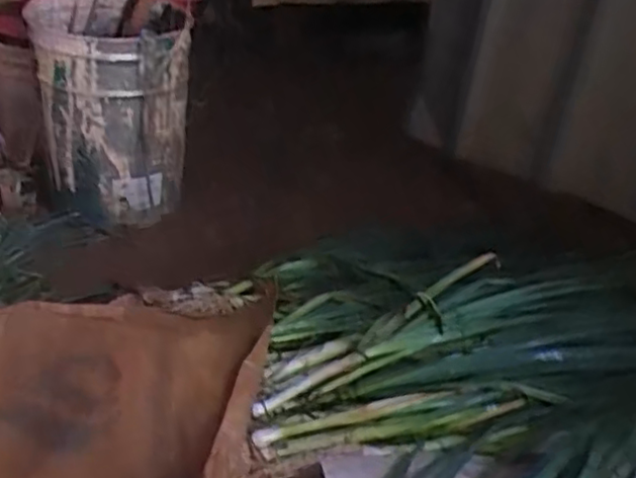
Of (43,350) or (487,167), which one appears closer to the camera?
(43,350)

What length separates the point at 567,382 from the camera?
0.844 meters

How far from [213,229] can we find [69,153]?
30.5 cm

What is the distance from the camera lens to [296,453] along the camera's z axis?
0.754 metres

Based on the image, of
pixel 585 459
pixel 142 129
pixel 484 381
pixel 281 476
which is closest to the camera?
pixel 585 459

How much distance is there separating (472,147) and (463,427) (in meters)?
0.992

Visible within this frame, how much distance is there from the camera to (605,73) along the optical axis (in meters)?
1.383

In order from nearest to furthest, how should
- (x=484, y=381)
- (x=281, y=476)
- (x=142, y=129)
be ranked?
1. (x=281, y=476)
2. (x=484, y=381)
3. (x=142, y=129)

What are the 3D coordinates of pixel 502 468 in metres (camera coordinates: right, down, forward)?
(0.182, 0.227, 0.701)

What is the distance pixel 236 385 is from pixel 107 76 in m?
0.615

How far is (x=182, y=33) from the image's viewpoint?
1.225m

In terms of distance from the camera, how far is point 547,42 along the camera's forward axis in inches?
59.32

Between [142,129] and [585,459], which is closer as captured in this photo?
[585,459]

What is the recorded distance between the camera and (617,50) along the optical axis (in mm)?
1360

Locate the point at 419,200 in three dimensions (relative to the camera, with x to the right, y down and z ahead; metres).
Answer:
(0.240, -0.092, 1.697)

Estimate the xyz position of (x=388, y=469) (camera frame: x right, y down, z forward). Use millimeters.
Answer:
(70, 230, 699)

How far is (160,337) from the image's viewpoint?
2.763ft

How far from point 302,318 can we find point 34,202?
2.109 feet

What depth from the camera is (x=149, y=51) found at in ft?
3.901

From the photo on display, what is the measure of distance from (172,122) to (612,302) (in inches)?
30.60

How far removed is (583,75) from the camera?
4.655 feet

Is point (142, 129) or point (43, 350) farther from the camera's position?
point (142, 129)

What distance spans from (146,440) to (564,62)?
1.125m
